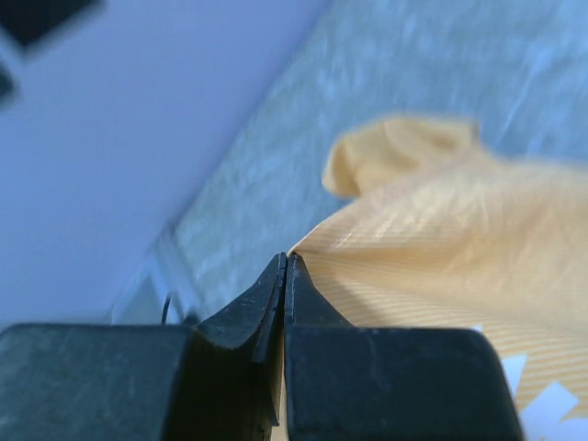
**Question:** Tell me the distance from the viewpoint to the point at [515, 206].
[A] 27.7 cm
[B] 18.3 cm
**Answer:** A

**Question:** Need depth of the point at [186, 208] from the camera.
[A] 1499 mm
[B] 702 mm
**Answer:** B

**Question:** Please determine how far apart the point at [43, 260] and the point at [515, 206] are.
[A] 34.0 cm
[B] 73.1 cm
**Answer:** B

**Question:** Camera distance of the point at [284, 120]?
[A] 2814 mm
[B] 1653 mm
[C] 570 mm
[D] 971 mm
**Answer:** C

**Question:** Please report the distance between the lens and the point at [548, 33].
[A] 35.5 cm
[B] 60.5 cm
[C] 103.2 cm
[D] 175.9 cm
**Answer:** A

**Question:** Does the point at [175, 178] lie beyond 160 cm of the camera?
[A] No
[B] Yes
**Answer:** A

